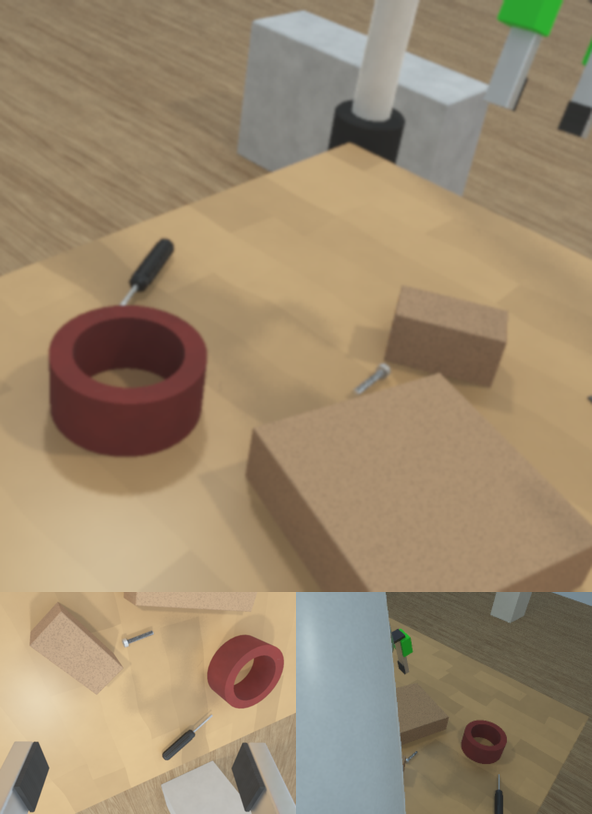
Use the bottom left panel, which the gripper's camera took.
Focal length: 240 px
the point at (x=20, y=706) camera distance:
31.0 centimeters
deeper object, the box near (x=74, y=649) vs the bolt near (x=136, y=638):
The bolt
measured depth of the screwdriver near (x=181, y=742):
43.9 centimeters
the point at (x=27, y=707) vs the point at (x=109, y=743) nearer:
The point at (x=27, y=707)
the box near (x=74, y=649)–the bolt near (x=136, y=638) distance:
9.0 centimeters
